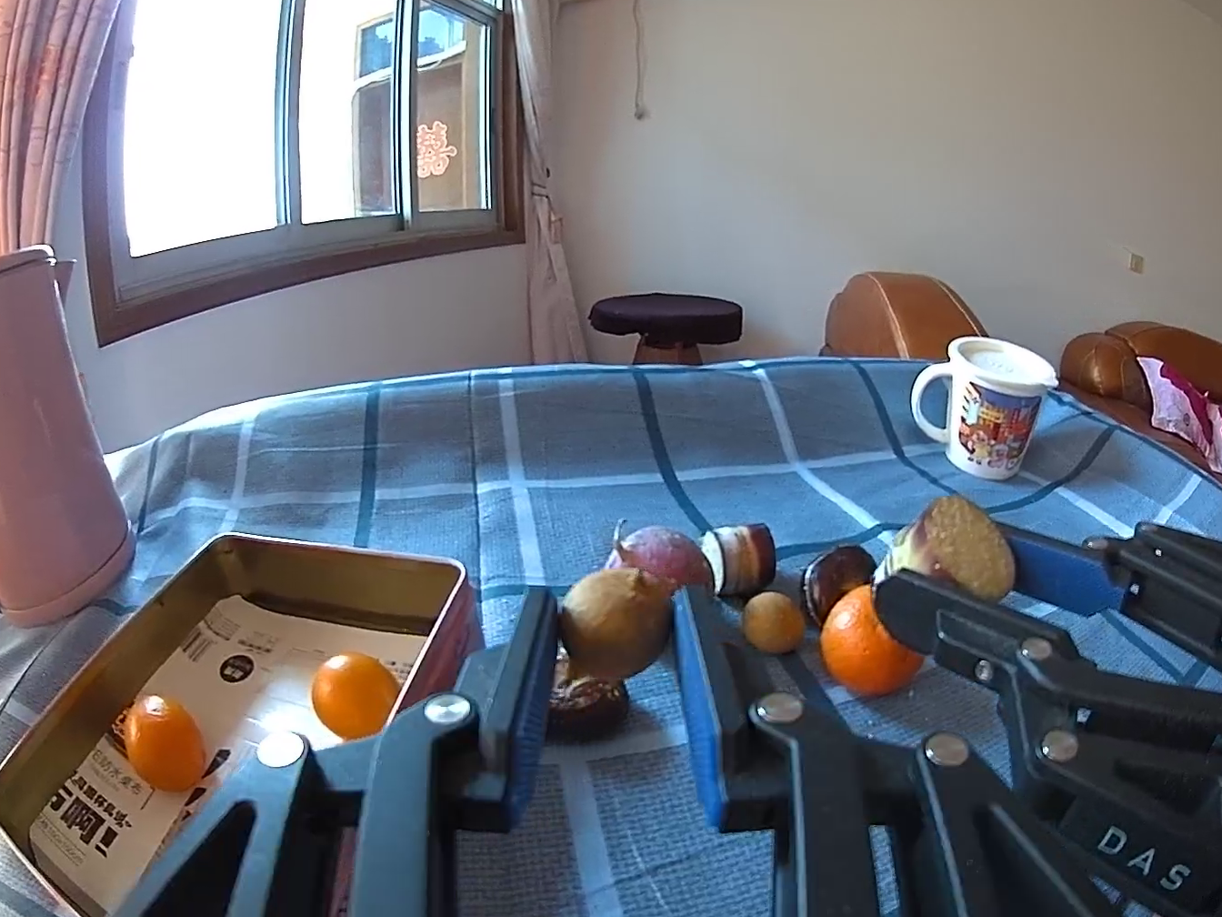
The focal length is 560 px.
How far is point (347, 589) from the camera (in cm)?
24.2
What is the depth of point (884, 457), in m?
0.42
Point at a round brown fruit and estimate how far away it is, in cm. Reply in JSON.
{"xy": [615, 635], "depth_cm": 11.2}
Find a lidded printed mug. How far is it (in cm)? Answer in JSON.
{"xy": [989, 418], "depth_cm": 36.6}
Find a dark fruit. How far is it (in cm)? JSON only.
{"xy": [839, 573], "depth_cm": 24.3}
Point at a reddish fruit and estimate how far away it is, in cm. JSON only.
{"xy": [662, 556], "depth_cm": 23.2}
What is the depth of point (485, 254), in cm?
203.8
